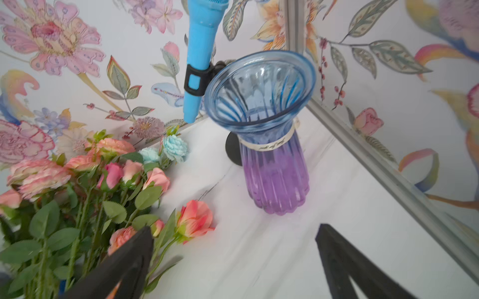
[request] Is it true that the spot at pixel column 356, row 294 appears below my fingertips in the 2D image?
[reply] yes
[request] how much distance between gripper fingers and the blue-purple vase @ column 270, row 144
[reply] 9.4 centimeters
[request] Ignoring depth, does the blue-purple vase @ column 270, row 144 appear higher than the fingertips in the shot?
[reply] yes
